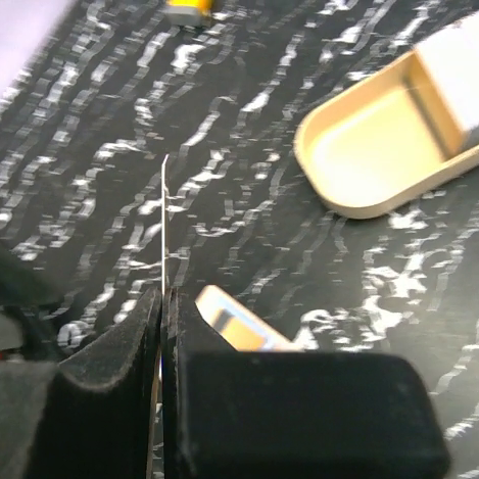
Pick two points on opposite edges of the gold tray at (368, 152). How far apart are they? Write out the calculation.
Physical size: about 10.7 cm
Edge pixels: (365, 79), (431, 189)
Apparent size = sqrt((431 - 365)^2 + (189 - 79)^2) = 128 px
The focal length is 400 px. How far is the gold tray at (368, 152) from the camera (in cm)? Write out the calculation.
Distance from the camera = focal length * physical size / apparent size = 400 * 10.7 / 128 = 33.4 cm
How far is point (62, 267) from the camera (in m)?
0.489
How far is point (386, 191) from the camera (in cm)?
33.9
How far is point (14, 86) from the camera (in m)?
0.625
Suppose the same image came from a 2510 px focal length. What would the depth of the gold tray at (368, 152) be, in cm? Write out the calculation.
Distance from the camera = focal length * physical size / apparent size = 2510 * 10.7 / 128 = 209.8 cm
